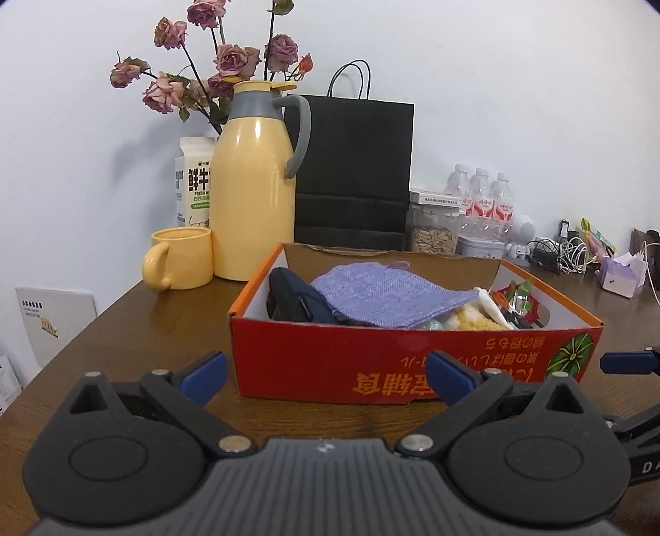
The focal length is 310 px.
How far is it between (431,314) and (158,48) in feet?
2.76

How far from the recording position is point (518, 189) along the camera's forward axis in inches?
28.62

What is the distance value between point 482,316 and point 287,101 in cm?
38.8

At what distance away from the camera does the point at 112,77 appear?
403mm

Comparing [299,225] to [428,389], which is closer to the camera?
[428,389]

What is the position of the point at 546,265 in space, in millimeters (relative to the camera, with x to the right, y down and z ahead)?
(590, -11, 700)

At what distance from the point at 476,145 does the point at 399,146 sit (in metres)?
0.28

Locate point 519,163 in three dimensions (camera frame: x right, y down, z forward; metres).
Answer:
(0.518, -0.289, 0.706)

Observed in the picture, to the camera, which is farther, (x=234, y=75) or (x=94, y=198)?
(x=94, y=198)

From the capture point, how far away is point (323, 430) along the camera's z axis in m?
0.20

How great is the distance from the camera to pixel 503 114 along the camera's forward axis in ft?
2.18

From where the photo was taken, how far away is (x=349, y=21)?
57.5 centimetres

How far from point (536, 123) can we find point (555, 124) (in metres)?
0.09

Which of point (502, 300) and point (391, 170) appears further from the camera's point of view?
point (391, 170)

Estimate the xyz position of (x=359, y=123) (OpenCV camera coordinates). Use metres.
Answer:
(0.058, -0.280, 0.558)

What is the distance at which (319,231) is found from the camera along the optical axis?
1.981ft

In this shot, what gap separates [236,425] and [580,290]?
0.73 meters

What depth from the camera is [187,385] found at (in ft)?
0.32

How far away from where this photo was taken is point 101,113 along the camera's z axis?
0.58m

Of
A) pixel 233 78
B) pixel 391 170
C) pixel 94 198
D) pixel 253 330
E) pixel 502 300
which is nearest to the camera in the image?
pixel 253 330

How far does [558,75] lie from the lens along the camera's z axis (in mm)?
622

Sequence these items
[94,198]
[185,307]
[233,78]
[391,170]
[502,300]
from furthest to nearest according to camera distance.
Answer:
[94,198], [391,170], [233,78], [185,307], [502,300]

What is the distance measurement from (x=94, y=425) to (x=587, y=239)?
1099mm
